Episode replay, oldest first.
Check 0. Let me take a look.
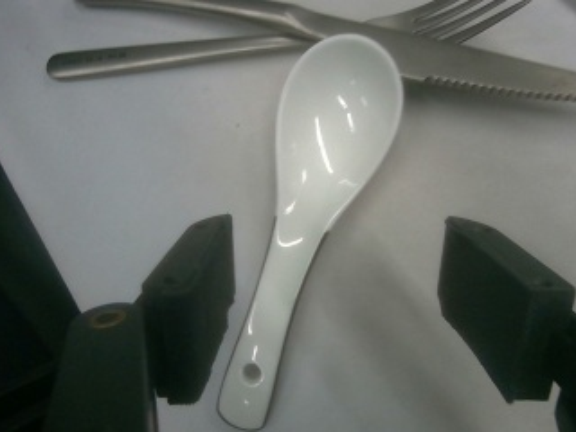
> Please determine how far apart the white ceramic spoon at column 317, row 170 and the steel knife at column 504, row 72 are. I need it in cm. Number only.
7.2
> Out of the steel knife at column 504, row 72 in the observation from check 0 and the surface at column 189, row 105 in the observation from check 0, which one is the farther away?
surface at column 189, row 105 in the observation from check 0
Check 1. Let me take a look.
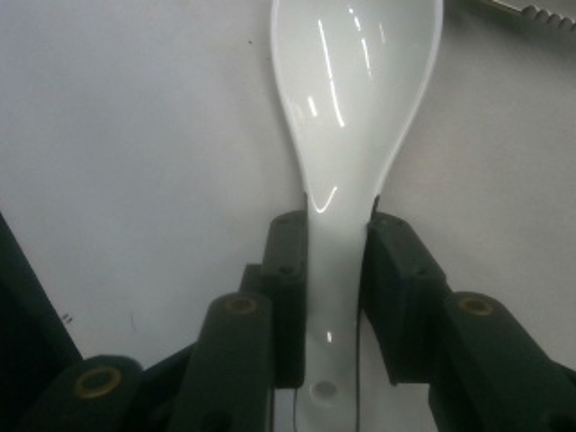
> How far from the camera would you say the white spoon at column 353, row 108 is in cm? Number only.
9.2
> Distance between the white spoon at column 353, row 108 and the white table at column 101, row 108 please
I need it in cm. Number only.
7.5
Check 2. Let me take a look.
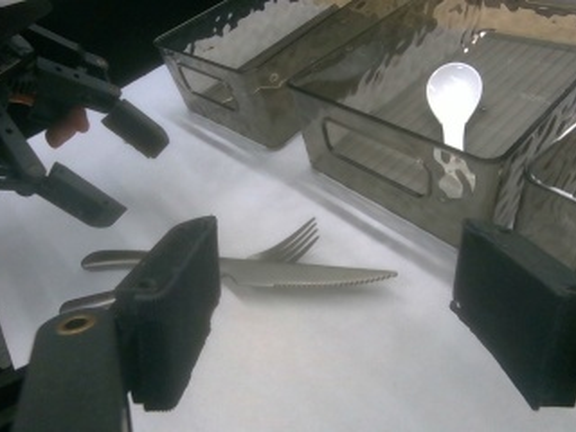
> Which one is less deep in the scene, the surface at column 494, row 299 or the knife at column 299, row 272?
surface at column 494, row 299
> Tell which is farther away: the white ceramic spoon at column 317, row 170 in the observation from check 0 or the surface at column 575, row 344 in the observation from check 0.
white ceramic spoon at column 317, row 170 in the observation from check 0
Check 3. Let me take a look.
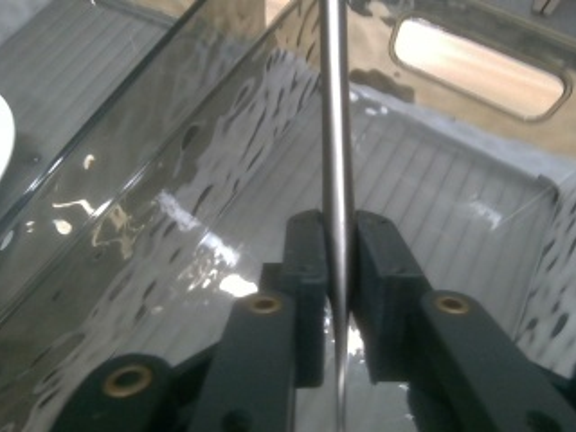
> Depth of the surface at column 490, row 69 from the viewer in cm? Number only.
18.7
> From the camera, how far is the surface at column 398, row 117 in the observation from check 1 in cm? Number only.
9.1
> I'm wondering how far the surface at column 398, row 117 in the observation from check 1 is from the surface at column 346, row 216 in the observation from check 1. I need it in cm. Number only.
2.6
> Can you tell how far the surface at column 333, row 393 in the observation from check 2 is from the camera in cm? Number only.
19.8
